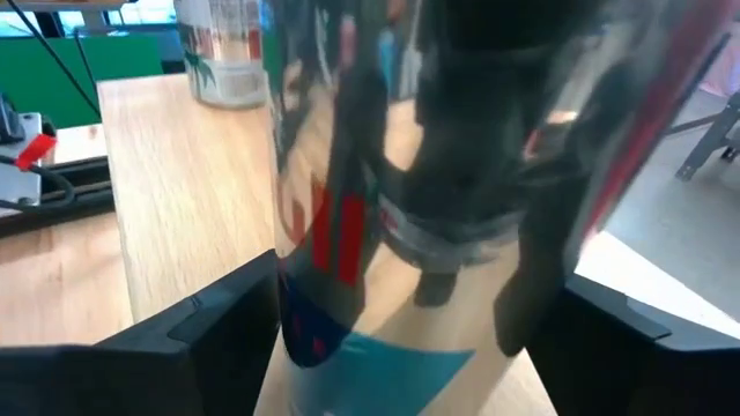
Query: Tell me whether the slim can at (220, 29) is left or right of the end effector.
Result: left
Query: how far till the fingertips are even with the slim can at (220, 29)
Use inches. Roughly is fine.
Result: 5
